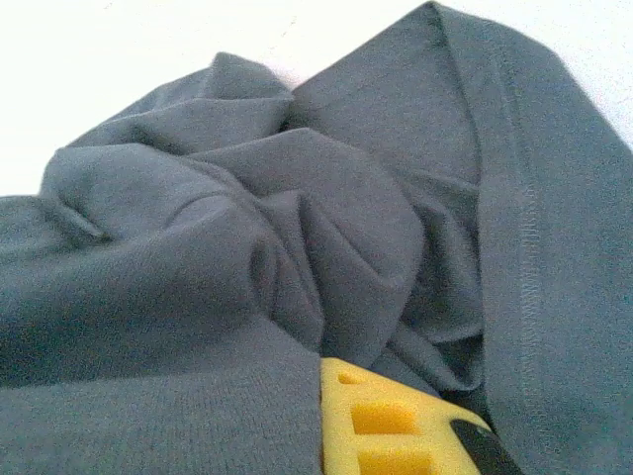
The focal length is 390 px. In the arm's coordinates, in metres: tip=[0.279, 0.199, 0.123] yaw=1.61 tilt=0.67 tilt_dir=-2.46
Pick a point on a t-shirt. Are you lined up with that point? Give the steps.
T-shirt: pixel (248, 228)
Spot straight below the gripper: (392, 330)
Error right in the picture ≈ -0.028 m
Error up in the picture ≈ 0.038 m
Picture right, in the arm's axes = (cos(yaw), sin(yaw)) = (cos(1.61), sin(1.61)) = (-0.039, 0.999)
Picture up, in the arm's axes = (-sin(yaw), cos(yaw)) = (-0.999, -0.039)
Move = error right × picture right + error up × picture up = -0.028 × (-0.039, 0.999) + 0.038 × (-0.999, -0.039) = (-0.037, -0.029) m
Target = tip + move = (0.279, 0.199) + (-0.037, -0.029) = (0.242, 0.170) m
Distance to move = √((-0.037)² + (-0.029)²) = 0.047 m
Lined up (within 0.02 m)? 0.047 ≥ 0.02, so no
